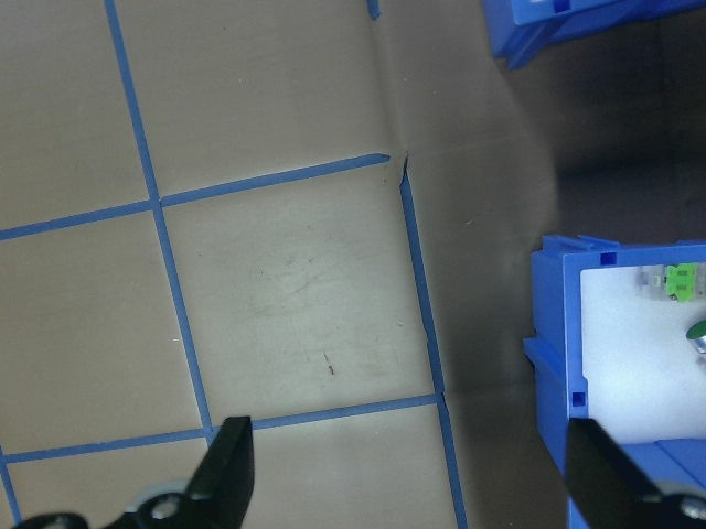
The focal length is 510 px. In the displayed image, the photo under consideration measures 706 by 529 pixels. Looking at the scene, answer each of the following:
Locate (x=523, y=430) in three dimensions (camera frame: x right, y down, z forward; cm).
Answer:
(16.0, 15.9, 49.1)

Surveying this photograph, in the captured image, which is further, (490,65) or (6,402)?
(6,402)

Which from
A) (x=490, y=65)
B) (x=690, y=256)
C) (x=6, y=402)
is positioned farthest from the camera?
(x=6, y=402)

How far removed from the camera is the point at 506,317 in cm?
47.8

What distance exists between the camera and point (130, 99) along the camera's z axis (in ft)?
1.583

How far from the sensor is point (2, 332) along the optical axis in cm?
52.8

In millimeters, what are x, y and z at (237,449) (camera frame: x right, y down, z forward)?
(-30, 46, 126)

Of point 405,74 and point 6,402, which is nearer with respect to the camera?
point 405,74

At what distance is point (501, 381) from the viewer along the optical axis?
1.597 feet

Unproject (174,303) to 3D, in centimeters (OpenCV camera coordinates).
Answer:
(-18.1, 3.8, 50.6)

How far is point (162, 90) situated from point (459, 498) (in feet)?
1.601

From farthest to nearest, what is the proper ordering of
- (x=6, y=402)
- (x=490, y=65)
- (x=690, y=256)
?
(x=6, y=402), (x=490, y=65), (x=690, y=256)

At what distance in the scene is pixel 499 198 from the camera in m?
0.464

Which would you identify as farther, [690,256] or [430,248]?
[430,248]

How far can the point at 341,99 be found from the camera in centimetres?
46.5

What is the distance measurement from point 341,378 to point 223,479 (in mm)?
392

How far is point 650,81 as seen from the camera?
1.439 feet

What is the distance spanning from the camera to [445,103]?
0.457 metres

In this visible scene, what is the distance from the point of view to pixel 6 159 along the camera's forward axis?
1.646ft

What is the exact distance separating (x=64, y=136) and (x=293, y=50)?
23.9cm

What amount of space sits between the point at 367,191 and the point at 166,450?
339 mm

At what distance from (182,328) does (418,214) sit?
259 millimetres
